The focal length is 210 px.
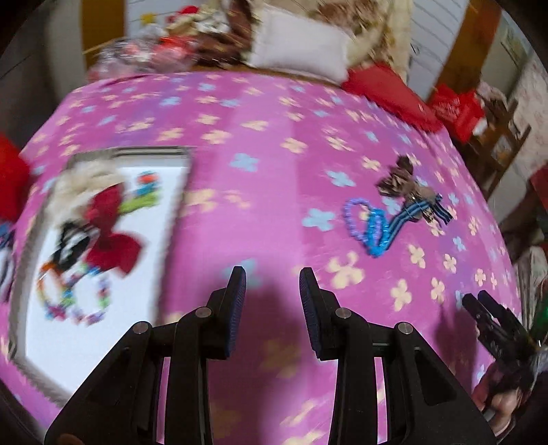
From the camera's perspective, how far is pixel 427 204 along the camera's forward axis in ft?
1.01

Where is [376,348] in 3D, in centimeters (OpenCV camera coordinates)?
(4.0, 4.7, 6.3)

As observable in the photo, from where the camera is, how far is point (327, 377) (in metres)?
0.16

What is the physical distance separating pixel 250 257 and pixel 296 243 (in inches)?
2.16

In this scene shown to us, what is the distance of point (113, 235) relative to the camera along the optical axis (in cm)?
18.8

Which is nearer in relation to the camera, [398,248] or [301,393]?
[301,393]

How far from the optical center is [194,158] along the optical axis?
0.29 metres

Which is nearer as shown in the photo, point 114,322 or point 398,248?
point 114,322

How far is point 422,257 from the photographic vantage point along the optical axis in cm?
25.9

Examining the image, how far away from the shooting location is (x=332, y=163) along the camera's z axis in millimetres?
329

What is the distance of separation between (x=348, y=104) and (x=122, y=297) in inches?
25.52

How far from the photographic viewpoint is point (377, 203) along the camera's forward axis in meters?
0.30

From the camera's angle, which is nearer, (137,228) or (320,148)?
(137,228)

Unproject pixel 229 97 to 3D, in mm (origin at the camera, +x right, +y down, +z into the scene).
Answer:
(-94, -284, 407)

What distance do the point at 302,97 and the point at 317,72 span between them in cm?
35.6

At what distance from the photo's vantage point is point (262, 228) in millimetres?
242

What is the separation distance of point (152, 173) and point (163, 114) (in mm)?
190

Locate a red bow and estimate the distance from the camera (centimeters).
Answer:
[109,236], 18.4 centimeters
